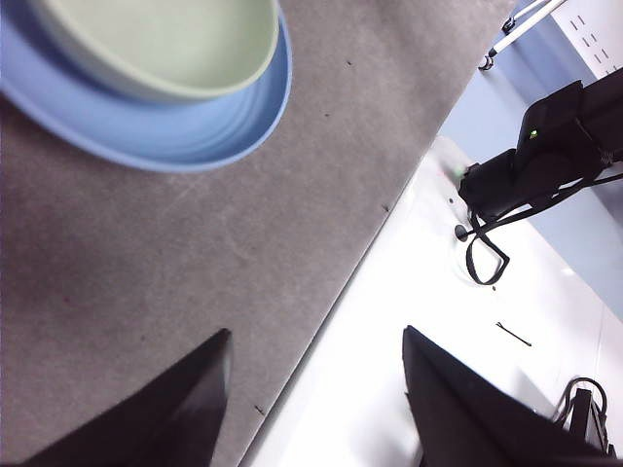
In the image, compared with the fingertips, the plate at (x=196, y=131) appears higher.
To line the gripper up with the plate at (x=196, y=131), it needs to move 93 mm left.
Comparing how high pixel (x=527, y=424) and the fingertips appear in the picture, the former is lower.
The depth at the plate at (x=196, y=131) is 333 mm.
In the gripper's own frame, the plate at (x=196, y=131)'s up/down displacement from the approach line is 27 mm up.
